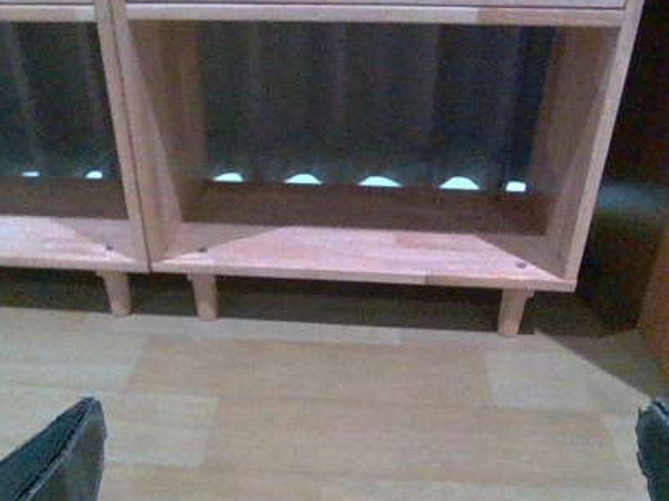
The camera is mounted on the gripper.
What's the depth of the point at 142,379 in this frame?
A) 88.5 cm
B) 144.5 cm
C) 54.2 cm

A

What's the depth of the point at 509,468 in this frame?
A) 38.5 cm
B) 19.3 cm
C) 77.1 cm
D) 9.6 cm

C

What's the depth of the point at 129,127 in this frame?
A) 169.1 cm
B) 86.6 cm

B

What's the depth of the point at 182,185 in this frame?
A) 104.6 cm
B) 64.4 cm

A

